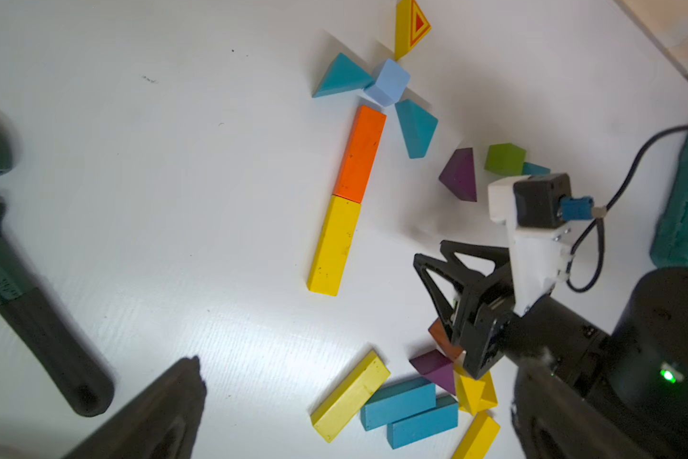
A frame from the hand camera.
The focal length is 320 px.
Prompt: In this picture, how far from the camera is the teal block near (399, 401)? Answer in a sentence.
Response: The range from the camera to the teal block near (399, 401) is 35.0 cm.

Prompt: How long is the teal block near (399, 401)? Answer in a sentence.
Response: Tip to tip, the teal block near (399, 401) measures about 9.0 cm.

